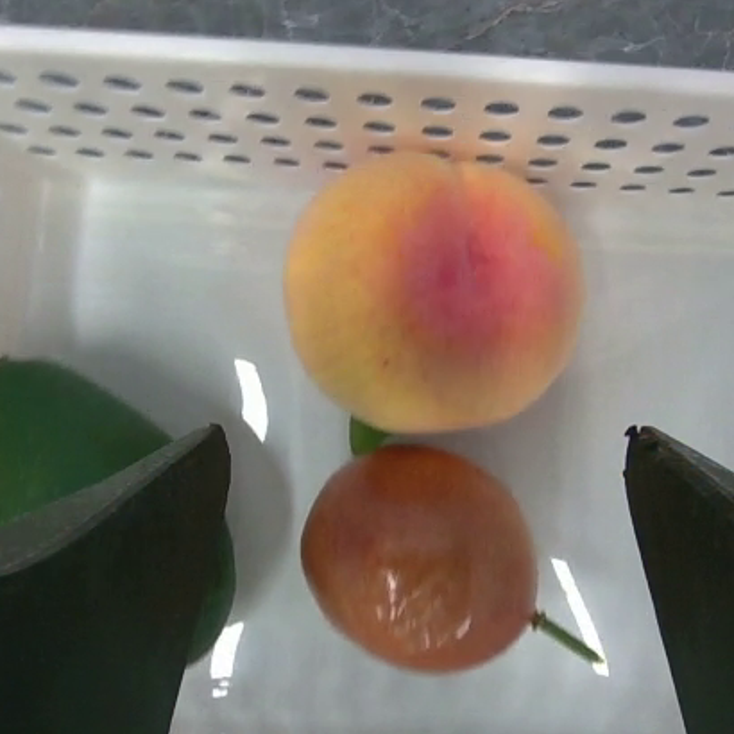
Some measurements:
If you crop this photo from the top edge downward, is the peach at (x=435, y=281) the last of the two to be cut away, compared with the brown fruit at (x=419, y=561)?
no
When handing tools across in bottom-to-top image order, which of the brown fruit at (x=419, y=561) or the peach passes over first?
the brown fruit
